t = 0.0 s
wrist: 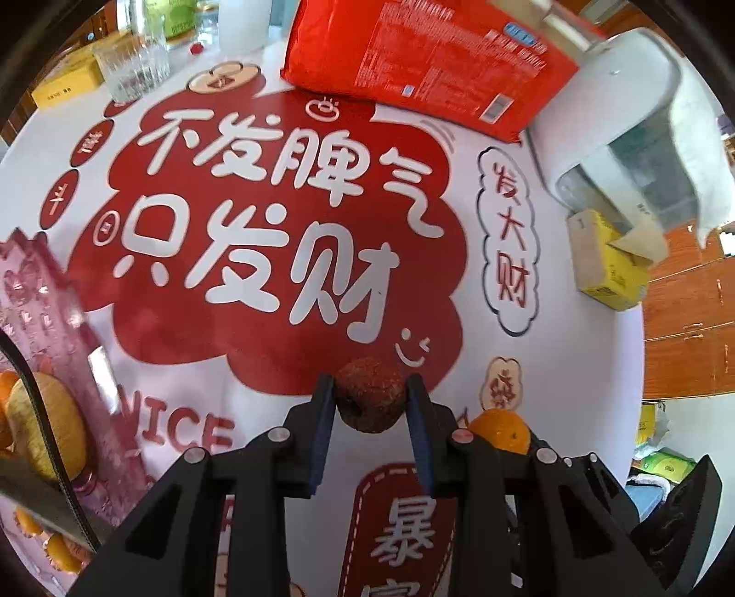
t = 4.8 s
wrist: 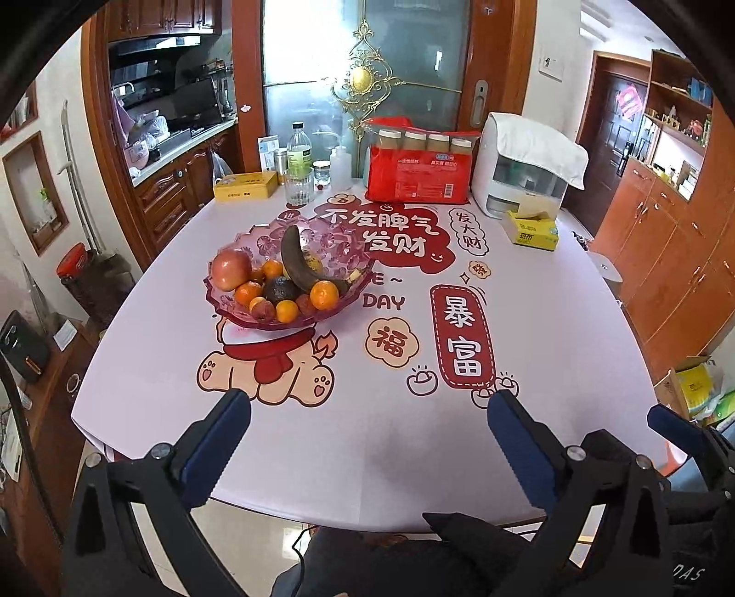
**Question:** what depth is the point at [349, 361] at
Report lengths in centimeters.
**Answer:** 39.7

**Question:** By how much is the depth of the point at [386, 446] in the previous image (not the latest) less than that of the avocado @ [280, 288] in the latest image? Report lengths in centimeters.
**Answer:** 23.1

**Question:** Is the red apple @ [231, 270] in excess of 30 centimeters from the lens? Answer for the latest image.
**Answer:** yes

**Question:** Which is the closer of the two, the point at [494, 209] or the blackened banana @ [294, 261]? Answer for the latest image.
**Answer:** blackened banana @ [294, 261]

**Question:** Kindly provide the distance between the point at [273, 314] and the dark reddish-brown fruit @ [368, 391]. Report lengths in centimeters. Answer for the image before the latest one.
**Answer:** 9.0

